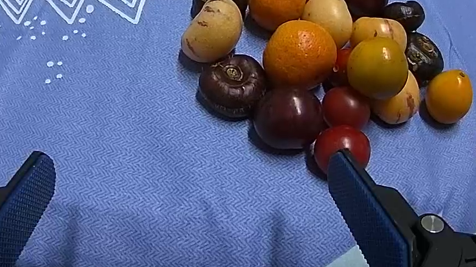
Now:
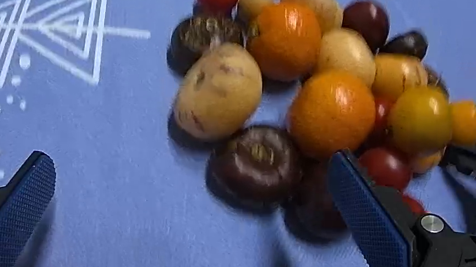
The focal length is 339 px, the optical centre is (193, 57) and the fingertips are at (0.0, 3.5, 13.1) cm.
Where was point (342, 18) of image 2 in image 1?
out of view
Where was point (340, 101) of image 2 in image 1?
[300, 41]
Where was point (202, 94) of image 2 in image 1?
[192, 27]
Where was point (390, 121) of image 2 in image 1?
[347, 63]
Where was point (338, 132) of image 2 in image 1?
[296, 65]
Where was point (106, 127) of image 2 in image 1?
[136, 51]
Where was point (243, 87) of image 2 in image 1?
[220, 23]
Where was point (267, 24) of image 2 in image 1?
out of view
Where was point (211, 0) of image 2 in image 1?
out of view
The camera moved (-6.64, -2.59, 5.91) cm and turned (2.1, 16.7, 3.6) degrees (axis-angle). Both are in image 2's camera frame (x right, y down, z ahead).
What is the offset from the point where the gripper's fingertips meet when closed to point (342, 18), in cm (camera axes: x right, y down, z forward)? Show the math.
Match in image 1: out of view, so can't triangulate
Estimated depth ≈ 21.6 cm
Right of the camera ≈ 10.2 cm
Down from the camera ≈ -2.7 cm
From the fingertips = (right, down, depth) − fingertips = (10.2, -2.7, 21.6) − (0.0, 3.5, 13.1) = (10.2, -6.2, 8.5) cm
Would closing now pinch that exact spot? no
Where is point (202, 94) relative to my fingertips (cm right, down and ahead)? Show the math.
Match in image 1: (192, 27)
Lens distortion: small
Corrected for the turn = (192, 27) rotated by (-2.1, -16.7, -3.6) degrees = (89, 42)
Shift in x = 89 − 202 = -113 px
Pixels from centre = 89 − 193 = -104 px
Depth = (focal length × move right − pixels from centre × move ahead) / shift = (339 × (-6.64) − (-104) × 5.91) / (-113) = (-2250.96 − (-614.64)) / (-113) = -1636.32 / (-113) = 14.5 cm
Right of the camera = (x − centre x) × depth / focal length = (202 − 193) × 14.5 / 339 = 0.4 cm
Down from the camera = (y − centre y) × depth / focal length = (94 − 57) × 14.5 / 339 = 1.6 cm
From the fingertips = (right, down, depth) − fingertips = (0.4, 1.6, 14.5) − (0.0, 3.5, 13.1) = (0.4, -1.9, 1.4) cm
Would closing now pinch that exact spot? no
